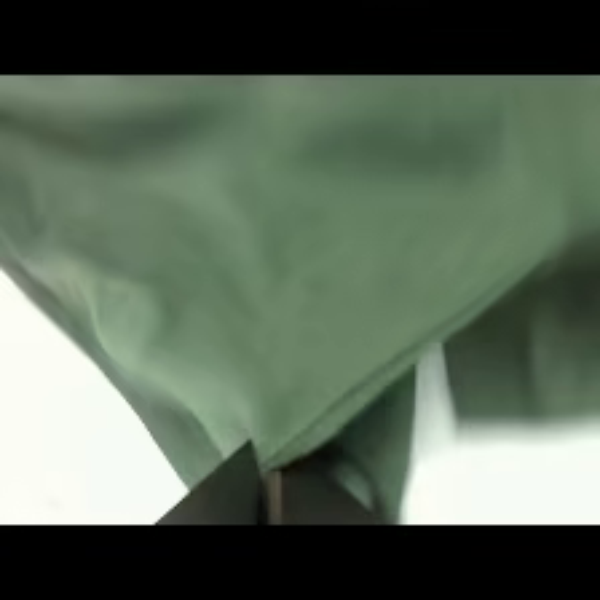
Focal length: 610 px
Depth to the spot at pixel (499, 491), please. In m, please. 0.284 m.
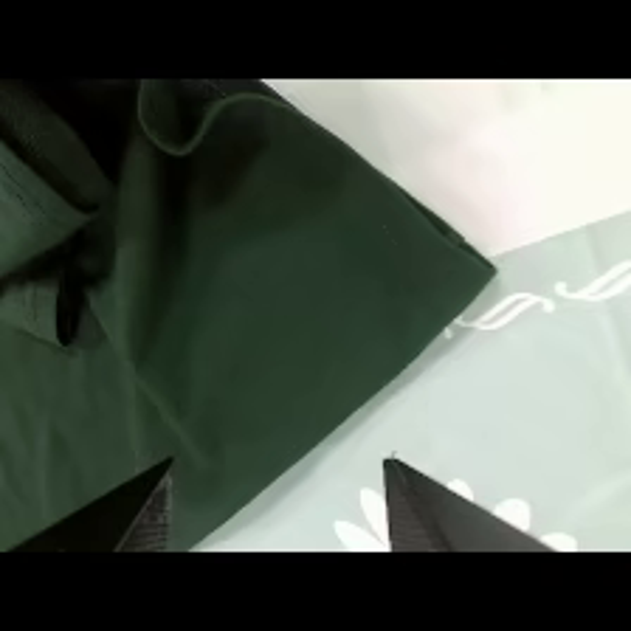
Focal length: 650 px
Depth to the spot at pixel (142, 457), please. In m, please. 0.343 m.
